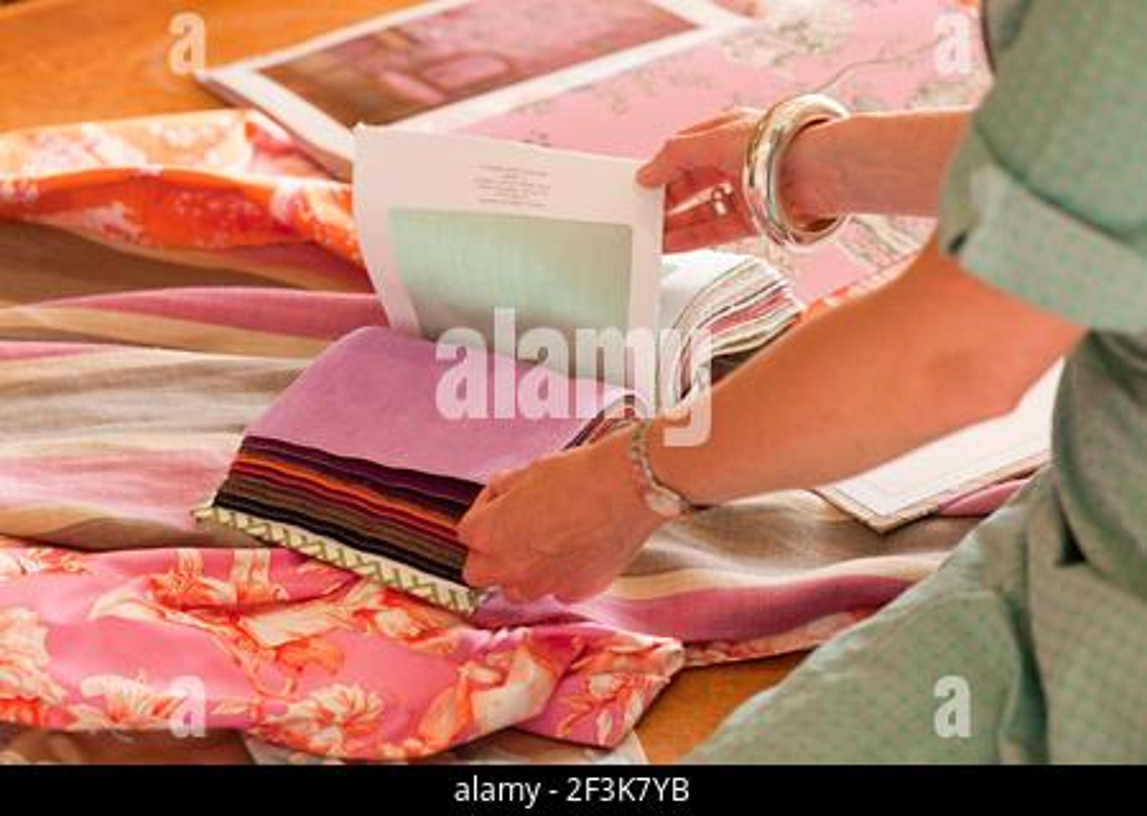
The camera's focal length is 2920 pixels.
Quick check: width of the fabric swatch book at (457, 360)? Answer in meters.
about 0.2 m

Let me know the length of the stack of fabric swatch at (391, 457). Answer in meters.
about 0.2 m

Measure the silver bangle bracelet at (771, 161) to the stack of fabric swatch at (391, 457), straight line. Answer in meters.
about 0.3 m

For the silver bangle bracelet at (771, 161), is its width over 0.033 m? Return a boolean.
true

